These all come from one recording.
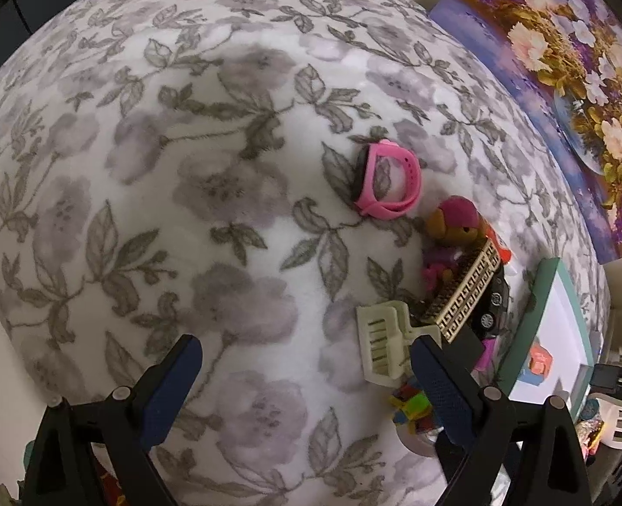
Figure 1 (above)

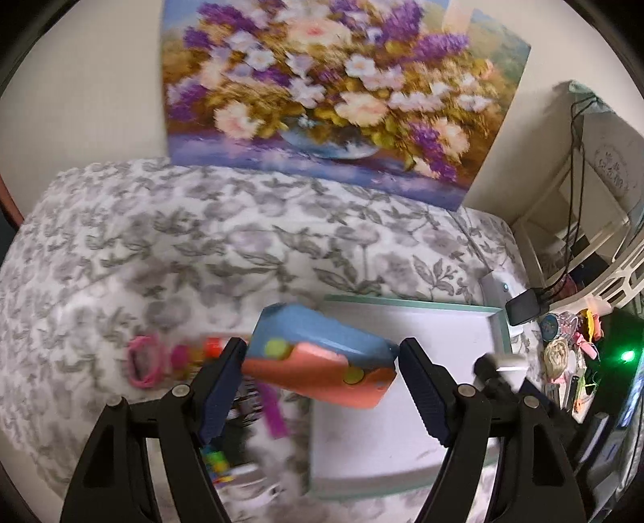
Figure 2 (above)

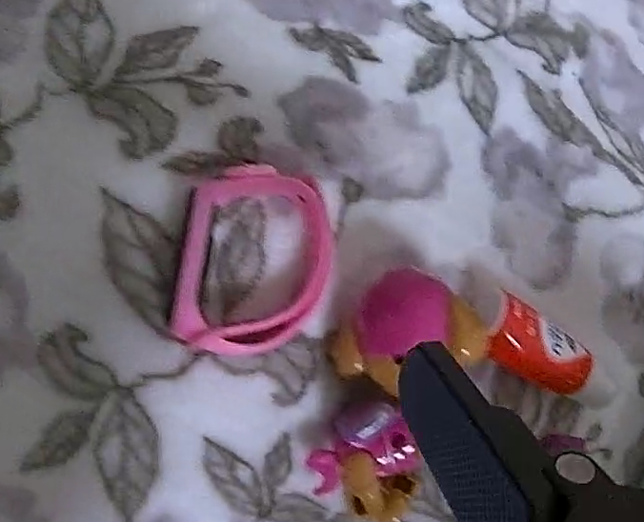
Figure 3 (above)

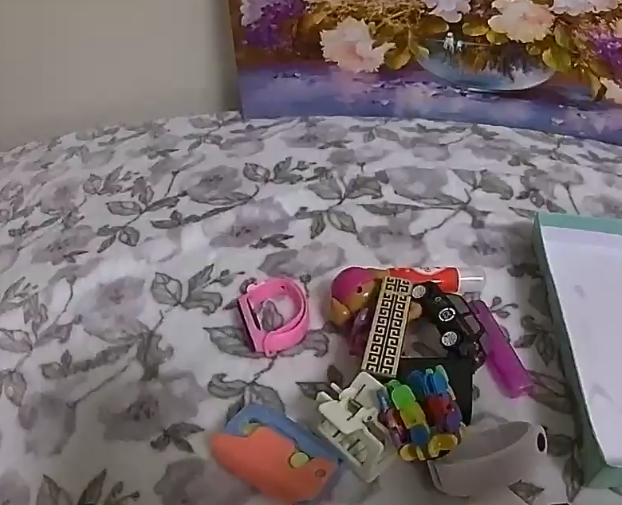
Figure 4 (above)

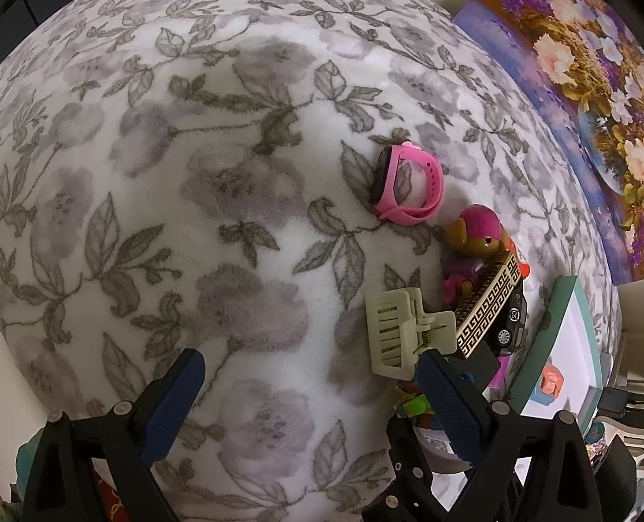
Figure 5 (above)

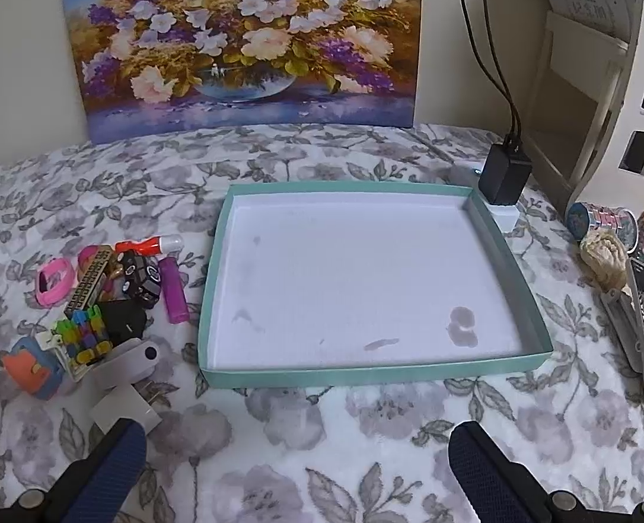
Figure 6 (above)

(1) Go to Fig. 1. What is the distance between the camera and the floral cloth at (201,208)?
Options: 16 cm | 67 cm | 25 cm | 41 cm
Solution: 16 cm
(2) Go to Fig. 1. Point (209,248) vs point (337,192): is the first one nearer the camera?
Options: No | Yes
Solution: Yes
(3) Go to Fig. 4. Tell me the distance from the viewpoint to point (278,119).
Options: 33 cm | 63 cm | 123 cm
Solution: 63 cm
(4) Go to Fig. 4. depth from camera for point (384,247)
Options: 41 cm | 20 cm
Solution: 41 cm
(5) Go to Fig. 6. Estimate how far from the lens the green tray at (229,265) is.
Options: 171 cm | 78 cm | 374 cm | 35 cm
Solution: 35 cm
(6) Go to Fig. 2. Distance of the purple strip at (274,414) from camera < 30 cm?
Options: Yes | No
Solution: Yes
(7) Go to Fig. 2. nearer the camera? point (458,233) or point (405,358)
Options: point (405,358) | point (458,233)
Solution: point (405,358)
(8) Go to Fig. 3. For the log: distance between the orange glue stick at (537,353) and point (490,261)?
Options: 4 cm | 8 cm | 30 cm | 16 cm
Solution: 4 cm
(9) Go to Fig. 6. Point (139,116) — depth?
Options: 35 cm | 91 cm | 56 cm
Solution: 56 cm
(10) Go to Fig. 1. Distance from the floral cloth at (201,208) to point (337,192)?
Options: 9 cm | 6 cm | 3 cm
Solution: 9 cm
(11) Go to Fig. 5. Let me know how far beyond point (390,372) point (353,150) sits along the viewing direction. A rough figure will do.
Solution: 4 cm
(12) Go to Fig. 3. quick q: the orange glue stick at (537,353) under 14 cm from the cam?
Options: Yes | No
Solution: No
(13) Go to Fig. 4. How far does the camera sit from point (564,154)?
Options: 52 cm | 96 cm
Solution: 52 cm
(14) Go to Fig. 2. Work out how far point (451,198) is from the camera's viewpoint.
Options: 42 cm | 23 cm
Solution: 42 cm
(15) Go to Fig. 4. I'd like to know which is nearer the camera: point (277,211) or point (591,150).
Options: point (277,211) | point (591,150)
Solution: point (277,211)
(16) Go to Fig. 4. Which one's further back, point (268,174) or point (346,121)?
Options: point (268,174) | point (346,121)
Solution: point (346,121)
